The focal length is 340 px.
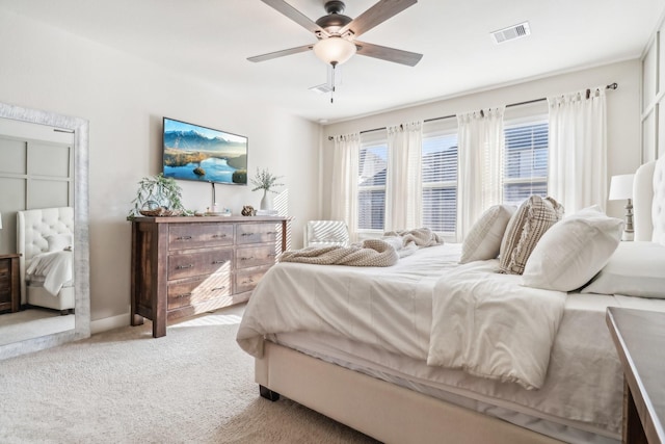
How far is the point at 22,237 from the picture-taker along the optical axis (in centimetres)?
257

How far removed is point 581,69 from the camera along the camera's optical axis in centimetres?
346

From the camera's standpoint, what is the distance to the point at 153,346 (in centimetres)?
269

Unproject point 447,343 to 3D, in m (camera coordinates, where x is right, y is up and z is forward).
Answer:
(0.41, -0.43, 1.20)

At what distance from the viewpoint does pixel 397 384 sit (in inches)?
55.4

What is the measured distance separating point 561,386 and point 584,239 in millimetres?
528

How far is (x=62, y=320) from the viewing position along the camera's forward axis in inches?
109

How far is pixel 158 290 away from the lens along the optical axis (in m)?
2.90

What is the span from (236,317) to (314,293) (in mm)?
2161

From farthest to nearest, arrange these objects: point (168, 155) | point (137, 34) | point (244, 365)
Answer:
point (168, 155) > point (137, 34) > point (244, 365)

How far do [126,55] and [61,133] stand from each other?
98 centimetres

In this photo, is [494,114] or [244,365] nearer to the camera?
[244,365]

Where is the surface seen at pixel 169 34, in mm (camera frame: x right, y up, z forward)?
(-1371, 1577, 2824)

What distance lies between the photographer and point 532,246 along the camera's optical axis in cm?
152

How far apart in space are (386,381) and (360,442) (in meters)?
0.37

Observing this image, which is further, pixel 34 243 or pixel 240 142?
pixel 240 142

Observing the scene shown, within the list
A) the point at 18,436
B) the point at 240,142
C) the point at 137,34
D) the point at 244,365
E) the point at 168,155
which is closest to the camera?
the point at 18,436

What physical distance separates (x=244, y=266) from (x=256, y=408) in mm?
2031

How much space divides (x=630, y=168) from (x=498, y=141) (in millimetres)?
1251

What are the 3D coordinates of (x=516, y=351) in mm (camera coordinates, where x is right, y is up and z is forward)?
(581, -409, 1056)

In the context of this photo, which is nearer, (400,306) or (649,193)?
(400,306)

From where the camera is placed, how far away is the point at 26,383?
2.09 meters

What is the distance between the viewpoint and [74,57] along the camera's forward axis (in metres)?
2.87
